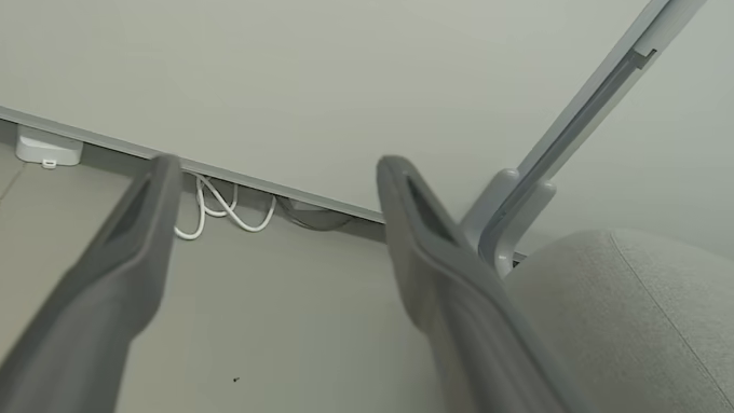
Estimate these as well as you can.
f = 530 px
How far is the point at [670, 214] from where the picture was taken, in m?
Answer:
Estimated at 1.05 m.
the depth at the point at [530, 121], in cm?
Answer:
Its depth is about 85 cm.
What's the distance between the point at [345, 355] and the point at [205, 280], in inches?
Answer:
Looks like 9 in.
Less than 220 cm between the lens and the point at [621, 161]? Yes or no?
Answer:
Yes
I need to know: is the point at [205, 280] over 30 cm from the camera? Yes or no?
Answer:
Yes
